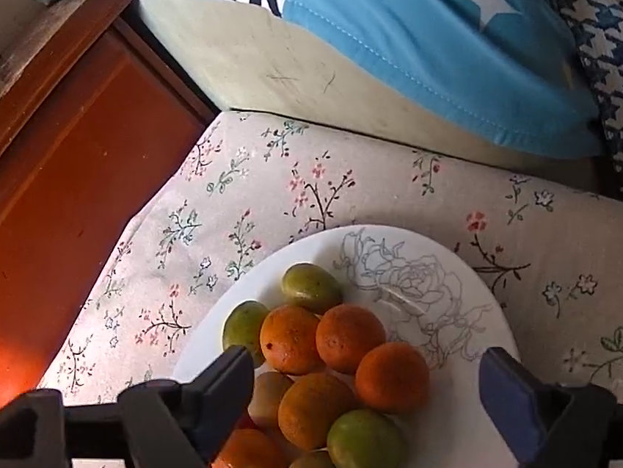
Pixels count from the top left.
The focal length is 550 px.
Prompt: For a 6.3 cm opening, is the orange at (393, 372) narrow enough?
A) Yes
B) No
Response: A

Prompt: what is distance of the white plate to the camera
A) 24.1 cm
B) 15.5 cm
Response: A

